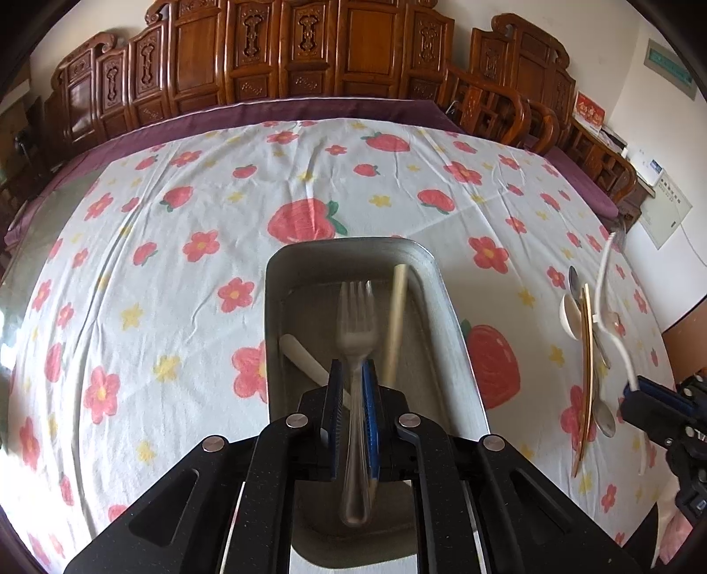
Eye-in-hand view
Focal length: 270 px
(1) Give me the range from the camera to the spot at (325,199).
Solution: Its depth is about 30.2 cm.
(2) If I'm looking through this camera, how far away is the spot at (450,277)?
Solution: About 25.7 cm from the camera.
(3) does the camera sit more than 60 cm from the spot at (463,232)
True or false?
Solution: False.
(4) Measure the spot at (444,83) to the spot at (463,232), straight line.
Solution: Best guess: 100.7 cm.
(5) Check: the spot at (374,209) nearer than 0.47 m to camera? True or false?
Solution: True.
